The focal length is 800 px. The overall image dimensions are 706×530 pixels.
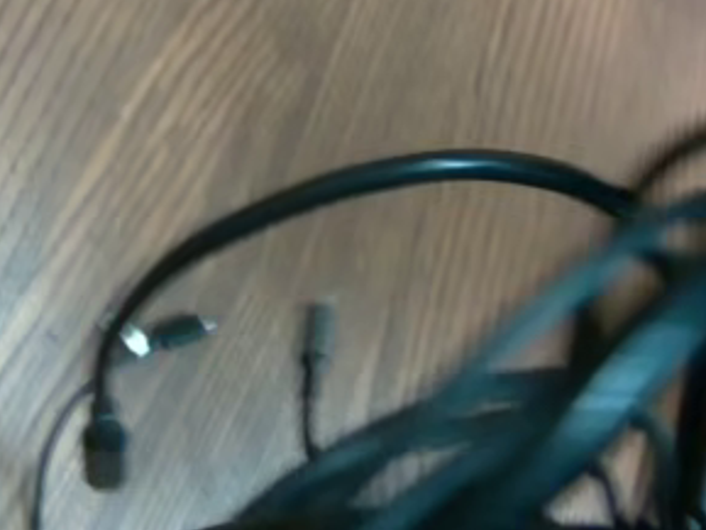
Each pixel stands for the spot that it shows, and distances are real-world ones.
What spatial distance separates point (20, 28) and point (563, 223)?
323 millimetres

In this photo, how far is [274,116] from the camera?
0.40 meters

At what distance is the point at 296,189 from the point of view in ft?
1.32

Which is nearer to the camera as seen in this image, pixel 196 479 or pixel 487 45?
pixel 196 479

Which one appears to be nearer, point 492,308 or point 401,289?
point 401,289

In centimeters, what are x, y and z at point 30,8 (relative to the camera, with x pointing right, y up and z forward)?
(-14.7, 11.8, 34.4)

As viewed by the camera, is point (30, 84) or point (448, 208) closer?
point (30, 84)

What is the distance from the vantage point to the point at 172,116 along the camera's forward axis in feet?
1.22

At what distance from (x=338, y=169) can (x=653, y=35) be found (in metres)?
0.29

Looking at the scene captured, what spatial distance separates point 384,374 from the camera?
15.99 inches

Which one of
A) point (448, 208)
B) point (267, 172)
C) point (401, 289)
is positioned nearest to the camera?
point (267, 172)

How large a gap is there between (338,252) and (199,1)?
14.5 centimetres

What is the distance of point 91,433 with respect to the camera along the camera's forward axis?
1.049 ft

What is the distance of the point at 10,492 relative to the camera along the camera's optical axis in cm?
29.7

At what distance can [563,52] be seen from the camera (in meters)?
0.53

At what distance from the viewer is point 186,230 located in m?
0.36

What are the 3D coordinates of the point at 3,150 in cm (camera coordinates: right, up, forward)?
(-15.1, 5.0, 32.4)

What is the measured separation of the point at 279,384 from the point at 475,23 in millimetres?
258

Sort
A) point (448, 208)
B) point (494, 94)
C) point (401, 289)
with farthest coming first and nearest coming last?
point (494, 94), point (448, 208), point (401, 289)

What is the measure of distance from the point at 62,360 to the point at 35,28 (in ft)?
0.50

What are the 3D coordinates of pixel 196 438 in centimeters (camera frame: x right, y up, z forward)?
(-6.9, -7.7, 34.5)

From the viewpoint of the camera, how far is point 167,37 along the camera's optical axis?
0.38 m

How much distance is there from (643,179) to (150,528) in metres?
0.38
